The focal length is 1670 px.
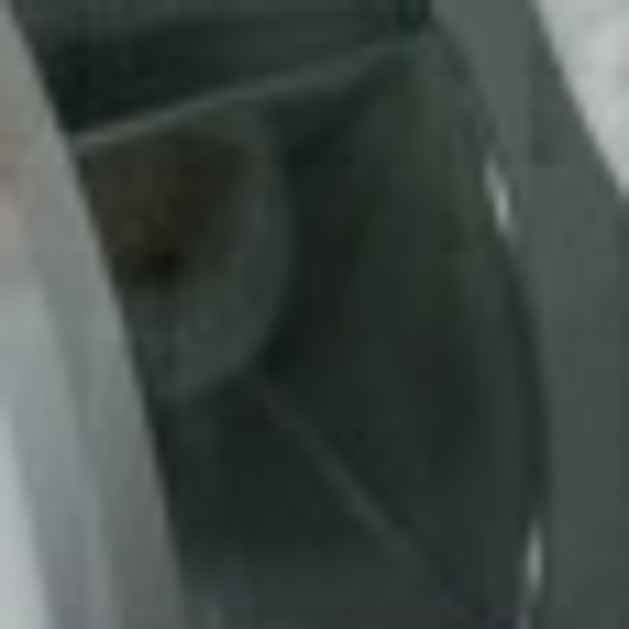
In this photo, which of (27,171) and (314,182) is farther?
(314,182)

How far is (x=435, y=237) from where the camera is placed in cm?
28.7

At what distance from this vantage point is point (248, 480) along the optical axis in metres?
0.27

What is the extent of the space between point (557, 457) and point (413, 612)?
40mm

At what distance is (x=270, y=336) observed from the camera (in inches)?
10.72

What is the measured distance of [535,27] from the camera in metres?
0.26

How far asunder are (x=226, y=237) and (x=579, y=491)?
7.4cm

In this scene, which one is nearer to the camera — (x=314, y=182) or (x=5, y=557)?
(x=5, y=557)

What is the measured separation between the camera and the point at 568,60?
226mm

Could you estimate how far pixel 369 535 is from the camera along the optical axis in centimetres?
29.0

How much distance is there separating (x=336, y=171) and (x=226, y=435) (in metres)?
0.05

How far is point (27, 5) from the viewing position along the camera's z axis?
25.8cm

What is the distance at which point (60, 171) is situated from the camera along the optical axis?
21.7cm

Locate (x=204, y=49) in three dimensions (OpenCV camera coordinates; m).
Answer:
(-0.017, -0.042, 0.263)

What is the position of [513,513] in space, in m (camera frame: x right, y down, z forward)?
(0.034, 0.034, 0.289)

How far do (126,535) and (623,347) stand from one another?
0.288 feet

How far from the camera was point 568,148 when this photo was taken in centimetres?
26.0

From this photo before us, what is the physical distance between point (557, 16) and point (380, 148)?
64 millimetres

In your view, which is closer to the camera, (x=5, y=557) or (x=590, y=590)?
(x=5, y=557)

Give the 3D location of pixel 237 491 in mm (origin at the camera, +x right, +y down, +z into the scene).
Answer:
(-12, 29, 273)

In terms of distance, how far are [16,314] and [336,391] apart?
8.1 cm
